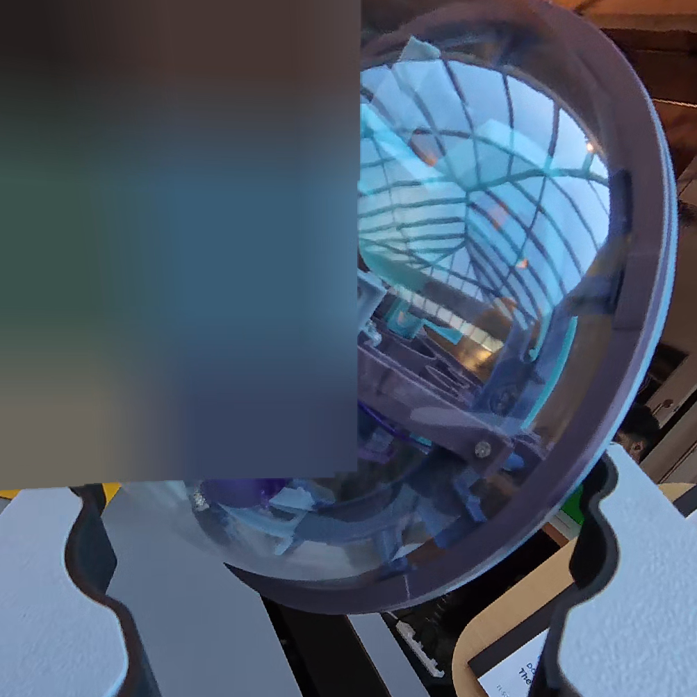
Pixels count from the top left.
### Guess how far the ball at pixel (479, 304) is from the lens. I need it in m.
Around 0.112 meters.

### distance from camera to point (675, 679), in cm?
Depth: 6.2 centimeters.

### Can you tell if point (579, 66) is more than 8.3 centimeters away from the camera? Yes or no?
yes

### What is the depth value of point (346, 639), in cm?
Its depth is about 55.0 centimeters.

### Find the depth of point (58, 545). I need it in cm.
Roughly 8.6 centimeters from the viewpoint.

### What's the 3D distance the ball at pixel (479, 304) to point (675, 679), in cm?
Straight line: 7.1 centimeters.

